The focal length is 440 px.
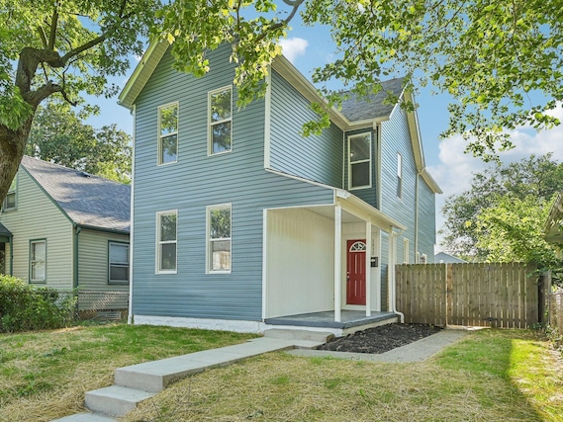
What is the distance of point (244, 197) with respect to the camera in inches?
389

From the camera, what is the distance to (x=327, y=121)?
676 cm

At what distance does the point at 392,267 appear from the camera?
12128 mm

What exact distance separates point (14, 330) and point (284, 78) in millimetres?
9276

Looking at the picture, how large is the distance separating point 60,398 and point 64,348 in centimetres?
208

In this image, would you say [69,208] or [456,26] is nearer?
[456,26]

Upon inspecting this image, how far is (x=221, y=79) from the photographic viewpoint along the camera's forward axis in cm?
1049

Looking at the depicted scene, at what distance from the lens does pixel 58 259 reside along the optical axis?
15051 millimetres

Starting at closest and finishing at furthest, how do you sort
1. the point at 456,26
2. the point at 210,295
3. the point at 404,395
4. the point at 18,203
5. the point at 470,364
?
the point at 404,395
the point at 470,364
the point at 456,26
the point at 210,295
the point at 18,203

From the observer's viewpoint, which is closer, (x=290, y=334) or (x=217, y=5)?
(x=217, y=5)

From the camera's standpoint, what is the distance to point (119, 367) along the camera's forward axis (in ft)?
19.7

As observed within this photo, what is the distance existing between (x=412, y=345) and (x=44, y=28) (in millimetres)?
11770

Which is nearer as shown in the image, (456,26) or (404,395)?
(404,395)

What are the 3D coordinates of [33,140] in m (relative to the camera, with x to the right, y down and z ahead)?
(-16.03, -4.53, 28.19)

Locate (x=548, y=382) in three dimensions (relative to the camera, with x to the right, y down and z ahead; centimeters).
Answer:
(294, 189, 483)

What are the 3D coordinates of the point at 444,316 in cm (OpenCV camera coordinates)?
(439, 285, 1178)

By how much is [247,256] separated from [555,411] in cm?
658

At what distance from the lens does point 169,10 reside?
5.73 meters

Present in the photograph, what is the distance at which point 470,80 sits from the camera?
7715mm

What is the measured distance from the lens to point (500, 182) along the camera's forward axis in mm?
36032

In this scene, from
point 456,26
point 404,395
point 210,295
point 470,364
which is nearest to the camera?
point 404,395

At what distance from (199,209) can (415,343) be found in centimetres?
568

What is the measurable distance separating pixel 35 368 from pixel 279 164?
6212 mm
